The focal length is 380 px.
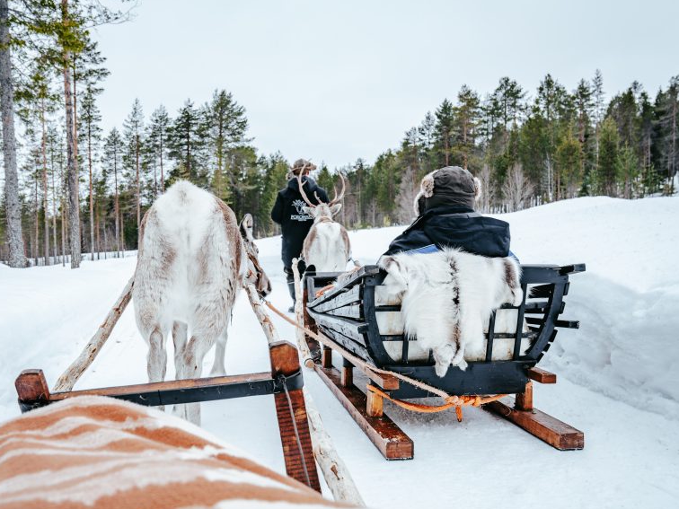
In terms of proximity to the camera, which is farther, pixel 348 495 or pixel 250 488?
pixel 348 495

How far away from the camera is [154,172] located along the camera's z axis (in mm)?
36550

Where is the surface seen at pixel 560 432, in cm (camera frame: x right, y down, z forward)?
(140, 115, 254)

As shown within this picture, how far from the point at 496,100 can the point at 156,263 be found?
59.2 m

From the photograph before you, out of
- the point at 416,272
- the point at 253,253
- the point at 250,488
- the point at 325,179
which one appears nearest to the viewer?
the point at 250,488

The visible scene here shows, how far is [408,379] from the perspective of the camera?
2.41 meters

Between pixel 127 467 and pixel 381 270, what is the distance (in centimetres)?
199

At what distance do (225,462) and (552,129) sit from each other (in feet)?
181

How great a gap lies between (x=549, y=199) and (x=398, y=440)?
162ft

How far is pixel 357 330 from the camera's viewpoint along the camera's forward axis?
2.56 meters

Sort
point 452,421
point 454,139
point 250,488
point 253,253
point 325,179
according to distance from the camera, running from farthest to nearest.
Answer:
1. point 325,179
2. point 454,139
3. point 253,253
4. point 452,421
5. point 250,488

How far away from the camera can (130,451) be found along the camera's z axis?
1.94 ft

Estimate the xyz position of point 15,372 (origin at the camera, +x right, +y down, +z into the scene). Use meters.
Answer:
(-3.55, 1.29, 3.66)

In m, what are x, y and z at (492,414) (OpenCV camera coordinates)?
(1.20, 1.28, 3.11)

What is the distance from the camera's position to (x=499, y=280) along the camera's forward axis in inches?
99.1

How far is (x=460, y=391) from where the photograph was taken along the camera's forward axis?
2.65 m

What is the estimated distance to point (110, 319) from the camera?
2.38m

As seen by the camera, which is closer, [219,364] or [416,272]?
[416,272]

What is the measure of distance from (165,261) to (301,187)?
438 cm

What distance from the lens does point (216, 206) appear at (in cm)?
271

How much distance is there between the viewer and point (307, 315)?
5084 mm

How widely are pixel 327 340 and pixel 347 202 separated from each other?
6355cm
